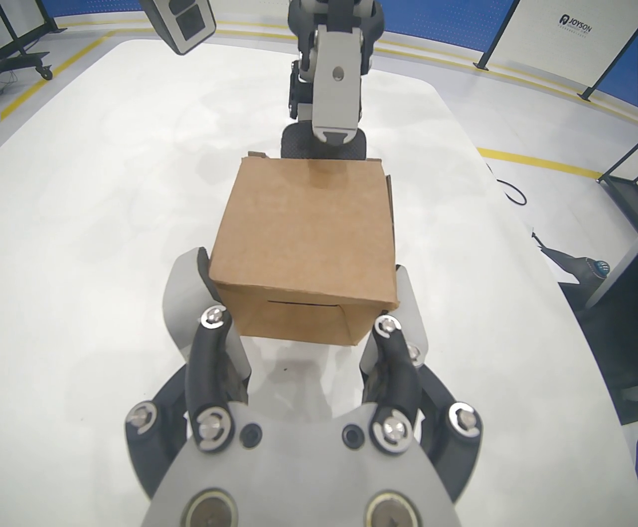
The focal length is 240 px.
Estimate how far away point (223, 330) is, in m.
0.08
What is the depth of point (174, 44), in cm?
14.2
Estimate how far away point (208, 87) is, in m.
0.33
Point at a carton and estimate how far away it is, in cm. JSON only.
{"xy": [306, 229], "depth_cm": 10.8}
